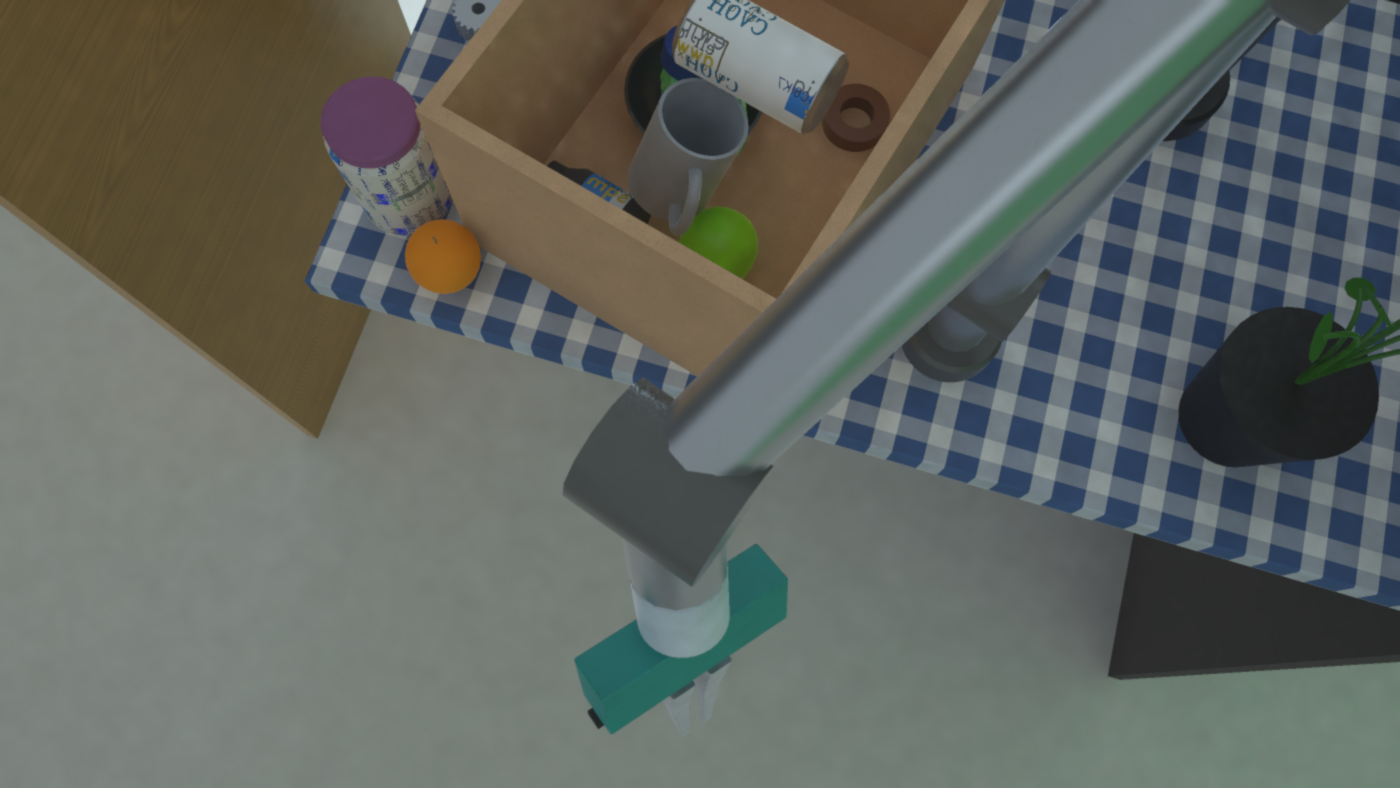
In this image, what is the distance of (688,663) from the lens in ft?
1.863

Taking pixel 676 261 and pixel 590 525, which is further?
pixel 590 525

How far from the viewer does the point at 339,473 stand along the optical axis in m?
1.767

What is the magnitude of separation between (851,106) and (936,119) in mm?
89

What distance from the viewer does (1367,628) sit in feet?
3.556

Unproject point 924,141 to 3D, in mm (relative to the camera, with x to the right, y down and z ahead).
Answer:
(202, -227, 967)

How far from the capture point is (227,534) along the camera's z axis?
1734 millimetres

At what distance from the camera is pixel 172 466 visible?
176.3 centimetres

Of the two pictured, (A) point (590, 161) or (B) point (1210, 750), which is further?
(B) point (1210, 750)

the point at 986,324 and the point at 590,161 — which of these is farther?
the point at 590,161

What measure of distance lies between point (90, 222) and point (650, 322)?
0.605 meters

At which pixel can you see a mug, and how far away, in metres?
(680, 169), 0.830 metres

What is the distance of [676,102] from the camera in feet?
2.806

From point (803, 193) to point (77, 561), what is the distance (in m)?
1.387

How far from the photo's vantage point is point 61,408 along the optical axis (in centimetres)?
178.5

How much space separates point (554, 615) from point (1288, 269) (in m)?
1.159

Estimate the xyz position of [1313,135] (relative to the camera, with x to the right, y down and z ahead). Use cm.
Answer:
(57.9, -24.4, 101.6)

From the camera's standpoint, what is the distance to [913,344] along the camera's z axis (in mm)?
912
